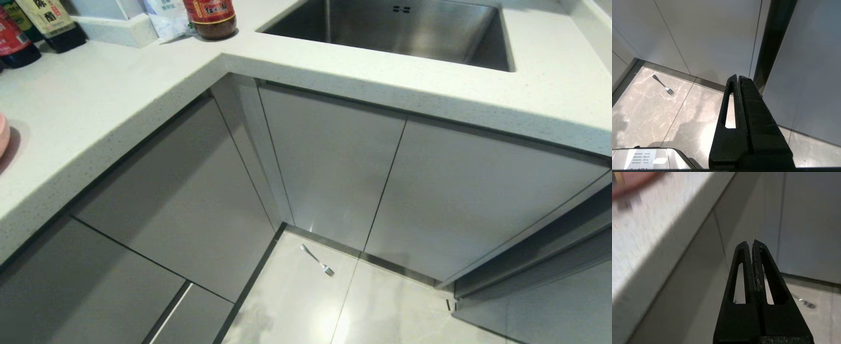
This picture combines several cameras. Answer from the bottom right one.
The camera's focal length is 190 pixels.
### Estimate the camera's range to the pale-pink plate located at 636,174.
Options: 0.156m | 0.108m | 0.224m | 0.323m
0.224m

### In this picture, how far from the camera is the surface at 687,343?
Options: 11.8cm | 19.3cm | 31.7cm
31.7cm

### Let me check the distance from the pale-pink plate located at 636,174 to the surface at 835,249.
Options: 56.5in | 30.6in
30.6in

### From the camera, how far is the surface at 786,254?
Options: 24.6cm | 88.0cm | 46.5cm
88.0cm

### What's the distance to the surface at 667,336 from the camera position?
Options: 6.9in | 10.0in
10.0in

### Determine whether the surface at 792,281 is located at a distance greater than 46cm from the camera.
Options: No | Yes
Yes

